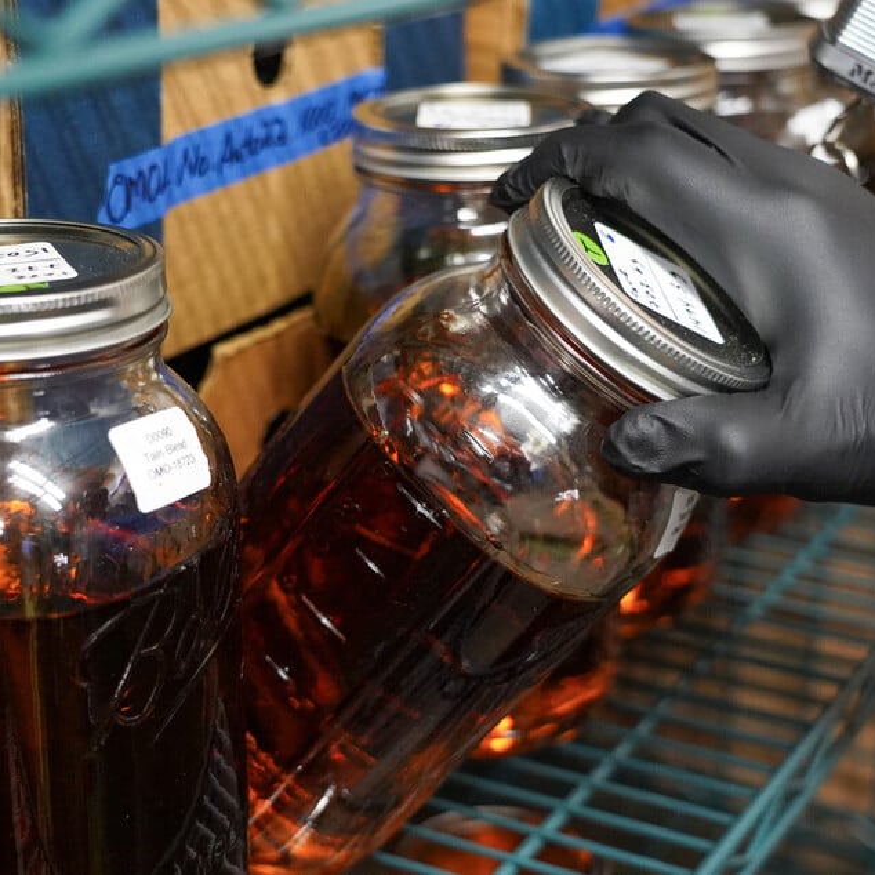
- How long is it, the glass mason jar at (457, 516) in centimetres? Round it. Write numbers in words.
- twenty-three centimetres
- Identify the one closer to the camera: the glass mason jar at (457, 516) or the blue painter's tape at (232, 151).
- the glass mason jar
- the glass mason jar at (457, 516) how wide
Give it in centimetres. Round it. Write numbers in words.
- eleven centimetres
